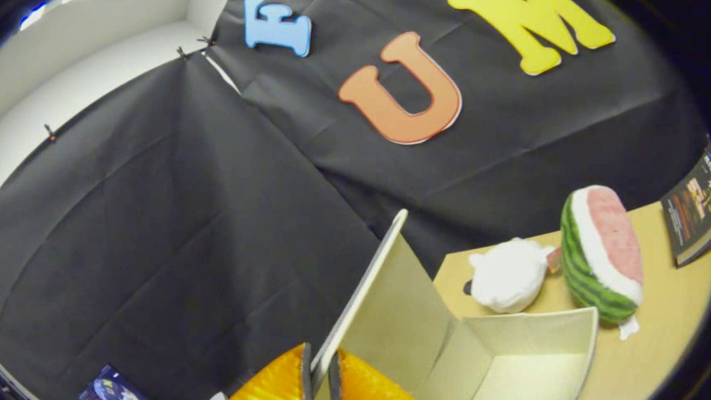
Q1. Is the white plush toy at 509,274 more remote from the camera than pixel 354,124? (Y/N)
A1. N

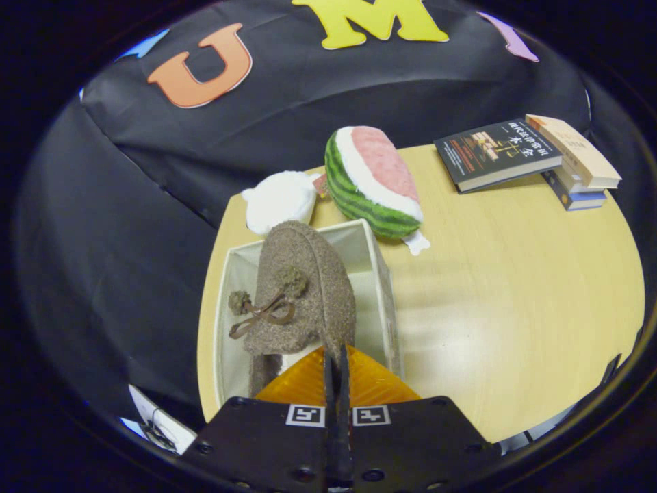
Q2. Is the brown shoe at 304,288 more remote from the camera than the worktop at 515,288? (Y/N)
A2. N

